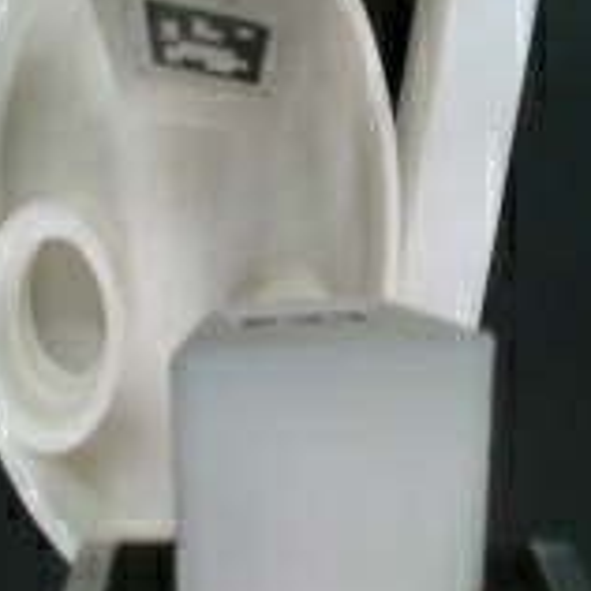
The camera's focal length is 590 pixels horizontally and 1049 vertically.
Q: Is the spot at x=510, y=417 in excess of 40cm from the lens?
A: no
Q: From the camera, how far is the spot at x=65, y=375, in cm? Digits only.
A: 15.4
Q: depth check: the spot at x=581, y=327 beyond the spot at x=372, y=256?
A: yes
